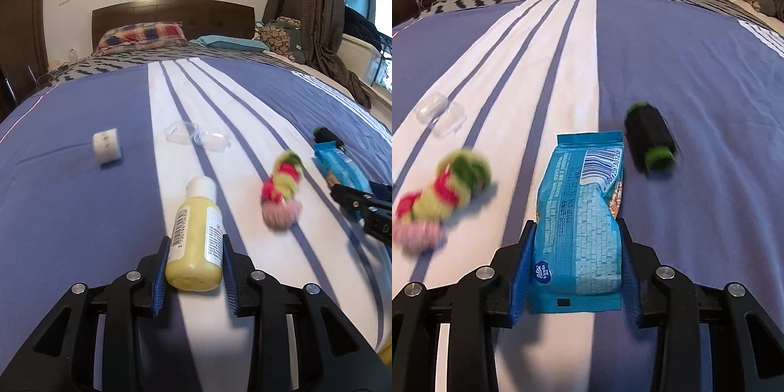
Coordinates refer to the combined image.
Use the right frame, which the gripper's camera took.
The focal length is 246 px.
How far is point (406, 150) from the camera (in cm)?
17.9
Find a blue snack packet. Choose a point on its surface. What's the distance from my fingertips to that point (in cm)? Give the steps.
Where the fingertips would meet: at (574, 235), depth ~ 12.9 cm
Blue snack packet: at (581, 193), depth ~ 10.9 cm
Forward = object depth - fingertip depth = 10.9 - 12.9 = -2.0 cm
Right of the fingertips ~ 0.3 cm
Down from the fingertips ~ -2.5 cm
Total distance = sqrt(forward**2 + right**2 + down**2) = sqrt((-2.0)**2 + 0.3**2 + (-2.5)**2) = 3.2 cm
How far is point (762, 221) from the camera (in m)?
0.115
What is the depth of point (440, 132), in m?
0.191
